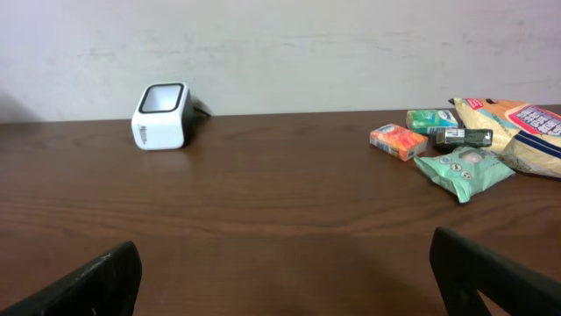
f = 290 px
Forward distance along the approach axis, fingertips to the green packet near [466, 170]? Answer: 0.244 m
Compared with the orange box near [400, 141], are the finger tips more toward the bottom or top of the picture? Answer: bottom
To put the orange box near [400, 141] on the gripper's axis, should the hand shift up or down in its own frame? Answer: down
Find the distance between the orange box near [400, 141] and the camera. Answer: 0.426 m
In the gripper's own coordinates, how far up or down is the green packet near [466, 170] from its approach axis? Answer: down: 0.091 m
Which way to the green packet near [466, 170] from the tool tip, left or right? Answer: right
